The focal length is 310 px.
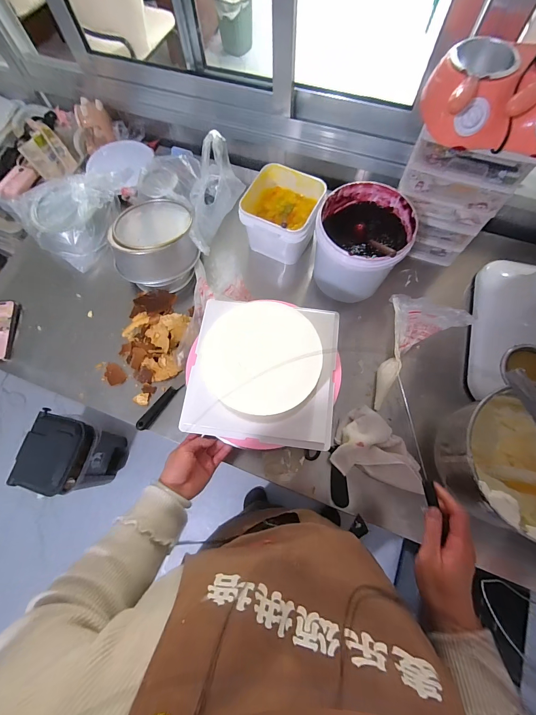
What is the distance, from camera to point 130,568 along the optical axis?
40.6 cm

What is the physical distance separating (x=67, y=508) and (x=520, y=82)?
6.243 feet

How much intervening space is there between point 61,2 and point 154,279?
659 mm

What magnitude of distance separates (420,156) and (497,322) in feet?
1.258

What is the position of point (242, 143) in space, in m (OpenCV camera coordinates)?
(-0.070, -0.594, 0.858)

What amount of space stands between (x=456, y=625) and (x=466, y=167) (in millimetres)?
721

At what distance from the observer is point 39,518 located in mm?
1341

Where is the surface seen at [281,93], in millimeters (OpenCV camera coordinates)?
(31, -607, 711)

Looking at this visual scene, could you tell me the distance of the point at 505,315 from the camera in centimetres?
67.0

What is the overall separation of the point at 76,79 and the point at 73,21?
10.23 inches

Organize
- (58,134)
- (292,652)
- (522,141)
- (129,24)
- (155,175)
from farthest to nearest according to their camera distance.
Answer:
(129,24) → (58,134) → (155,175) → (522,141) → (292,652)

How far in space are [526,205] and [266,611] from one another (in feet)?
3.222

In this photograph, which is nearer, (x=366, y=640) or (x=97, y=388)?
(x=366, y=640)

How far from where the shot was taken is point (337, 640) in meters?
0.268

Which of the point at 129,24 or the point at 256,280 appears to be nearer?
the point at 256,280

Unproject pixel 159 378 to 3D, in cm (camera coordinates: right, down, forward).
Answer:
(-24.9, 4.8, 71.1)

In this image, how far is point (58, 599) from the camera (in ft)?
1.159

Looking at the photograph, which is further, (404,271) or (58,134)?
(58,134)

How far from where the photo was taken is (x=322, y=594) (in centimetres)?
30.0

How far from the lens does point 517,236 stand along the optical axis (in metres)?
0.792

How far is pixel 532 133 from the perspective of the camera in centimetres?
48.3

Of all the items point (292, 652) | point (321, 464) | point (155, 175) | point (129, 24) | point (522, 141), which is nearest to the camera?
point (292, 652)

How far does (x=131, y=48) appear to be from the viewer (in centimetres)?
160.6
